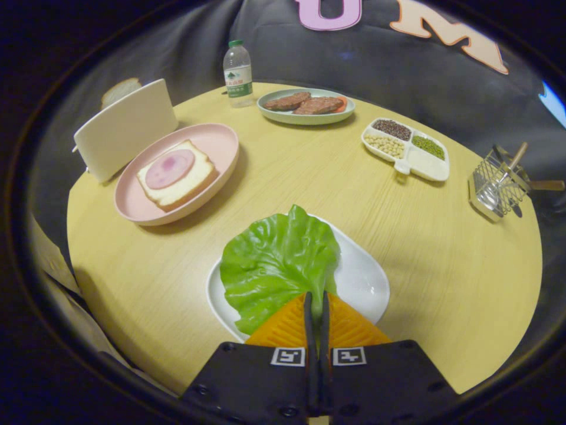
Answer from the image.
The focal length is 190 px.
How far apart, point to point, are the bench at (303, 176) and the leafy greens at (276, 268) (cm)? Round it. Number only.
15

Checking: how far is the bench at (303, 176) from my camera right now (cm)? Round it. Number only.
26

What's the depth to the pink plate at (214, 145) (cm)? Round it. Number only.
29

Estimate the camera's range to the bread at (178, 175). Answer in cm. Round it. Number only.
23

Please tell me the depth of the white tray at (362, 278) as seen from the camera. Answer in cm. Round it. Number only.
16

